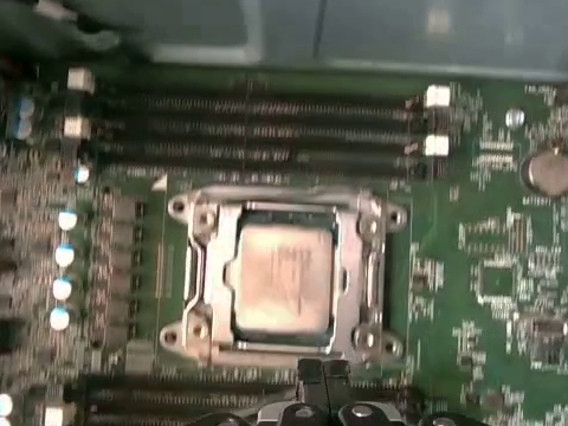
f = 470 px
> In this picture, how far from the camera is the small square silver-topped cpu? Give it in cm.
19.4
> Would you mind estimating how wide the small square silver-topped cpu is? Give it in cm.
4.0
